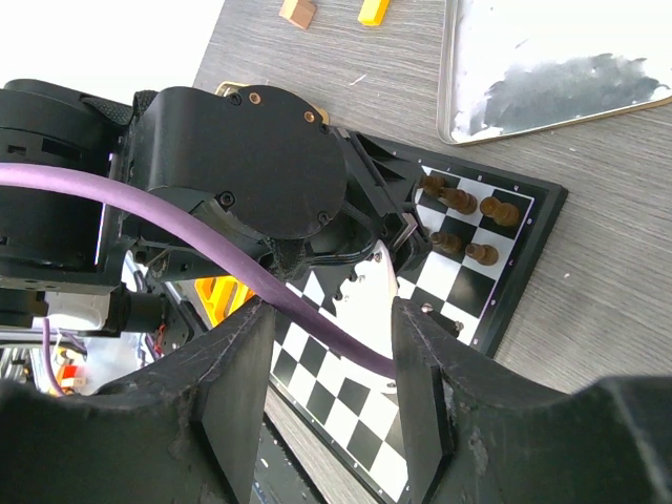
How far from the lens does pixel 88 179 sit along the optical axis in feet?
0.445

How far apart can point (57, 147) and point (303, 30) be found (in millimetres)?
484

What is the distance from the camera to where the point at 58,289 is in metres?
0.197

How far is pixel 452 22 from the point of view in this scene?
0.418 meters

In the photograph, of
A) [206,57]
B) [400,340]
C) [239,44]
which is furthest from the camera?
[206,57]

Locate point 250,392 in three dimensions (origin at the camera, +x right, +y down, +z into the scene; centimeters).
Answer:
(-2.1, 3.4, 11.0)

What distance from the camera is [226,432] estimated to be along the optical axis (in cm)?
8.8

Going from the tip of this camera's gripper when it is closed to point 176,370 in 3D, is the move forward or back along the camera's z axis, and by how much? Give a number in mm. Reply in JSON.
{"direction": "back", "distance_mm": 65}

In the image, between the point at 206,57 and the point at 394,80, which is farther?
the point at 206,57

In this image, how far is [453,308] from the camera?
0.351m

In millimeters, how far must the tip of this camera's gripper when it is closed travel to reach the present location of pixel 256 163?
53

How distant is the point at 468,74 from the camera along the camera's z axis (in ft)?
1.295

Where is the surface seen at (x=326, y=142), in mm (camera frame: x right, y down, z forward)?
(-4, -40, 166)

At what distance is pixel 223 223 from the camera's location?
0.156 m

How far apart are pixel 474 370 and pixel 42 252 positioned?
0.536 ft

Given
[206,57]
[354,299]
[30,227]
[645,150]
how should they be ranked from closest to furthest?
[30,227] < [354,299] < [645,150] < [206,57]

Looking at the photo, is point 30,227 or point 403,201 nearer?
point 30,227

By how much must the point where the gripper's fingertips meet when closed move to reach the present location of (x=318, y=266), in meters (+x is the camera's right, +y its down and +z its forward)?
(-0.008, -0.009, 0.108)

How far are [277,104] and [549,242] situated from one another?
24.3 centimetres

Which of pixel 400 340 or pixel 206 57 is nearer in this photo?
pixel 400 340

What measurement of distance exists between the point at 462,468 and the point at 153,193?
0.122m

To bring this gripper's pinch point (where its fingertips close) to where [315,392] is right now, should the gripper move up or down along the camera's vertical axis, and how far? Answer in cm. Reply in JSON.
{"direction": "down", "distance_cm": 11.9}

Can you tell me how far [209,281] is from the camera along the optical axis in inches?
25.06

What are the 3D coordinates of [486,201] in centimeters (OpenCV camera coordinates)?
(10.4, -3.5, 31.3)

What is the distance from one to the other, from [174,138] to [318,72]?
453 mm

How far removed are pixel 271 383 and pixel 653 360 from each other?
0.352 metres

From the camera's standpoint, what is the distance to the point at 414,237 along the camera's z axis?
0.836ft
